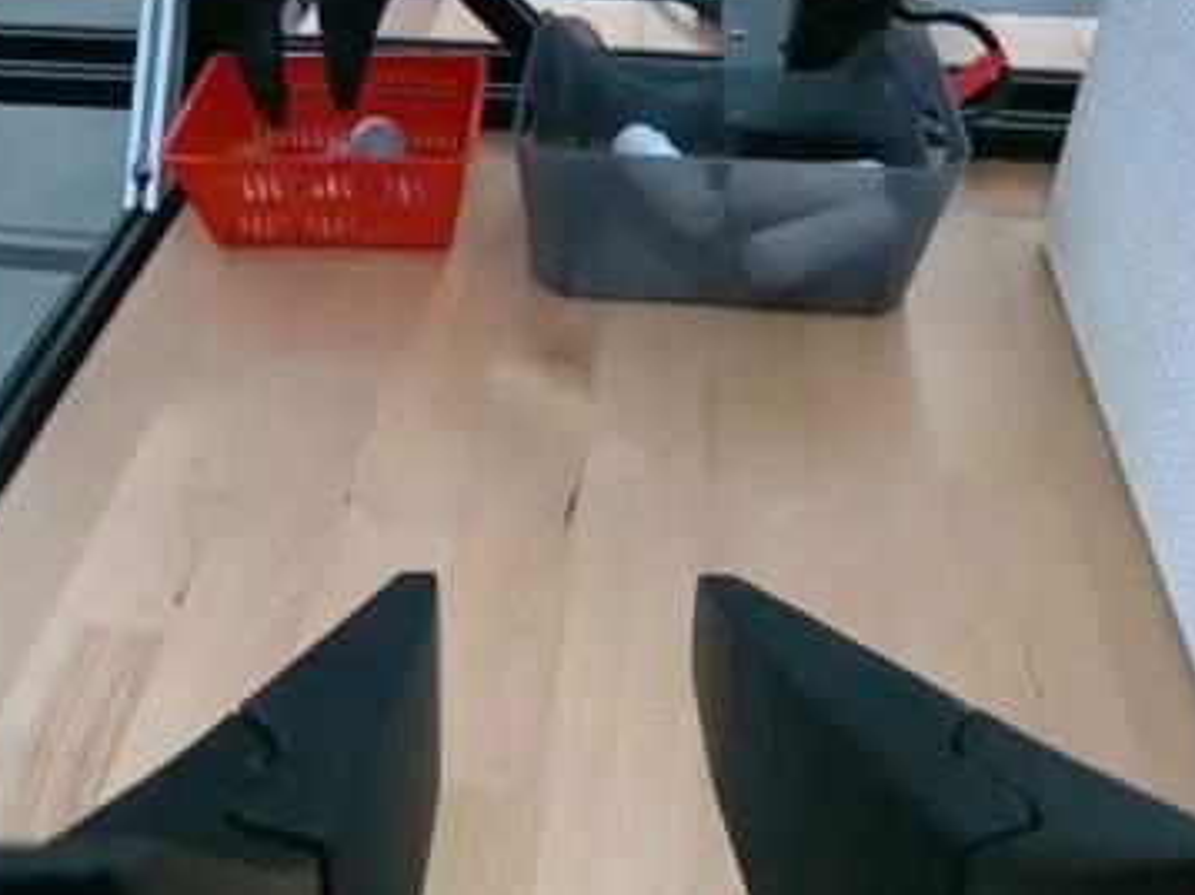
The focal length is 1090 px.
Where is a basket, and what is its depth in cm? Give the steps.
Location: (278, 192)
Endpoints: (168, 144), (472, 152)
Span in pixels = sqrt((472 - 168)^2 + (152 - 144)^2) = 304 px
Real span ≈ 15.6 cm
Depth = focal length * real span / span in pixels = 1090 * 15.6 / 304 = 55.9 cm
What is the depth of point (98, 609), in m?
0.391
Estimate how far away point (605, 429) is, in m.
0.448
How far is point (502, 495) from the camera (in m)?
0.425
